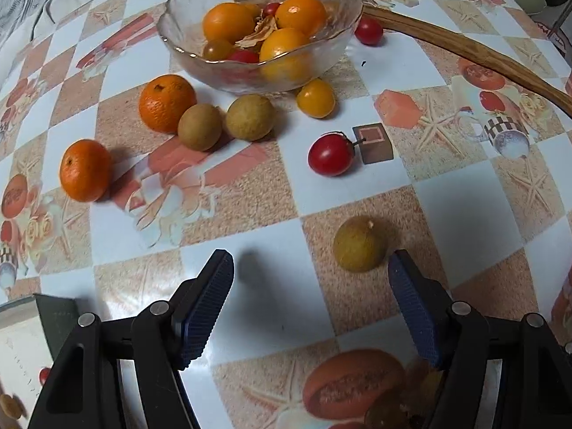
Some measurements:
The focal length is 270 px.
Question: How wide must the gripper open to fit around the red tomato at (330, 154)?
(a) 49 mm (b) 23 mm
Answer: b

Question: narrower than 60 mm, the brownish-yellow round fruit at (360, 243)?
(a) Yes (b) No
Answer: a

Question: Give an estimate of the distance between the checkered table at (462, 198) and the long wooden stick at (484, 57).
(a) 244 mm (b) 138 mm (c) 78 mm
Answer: b

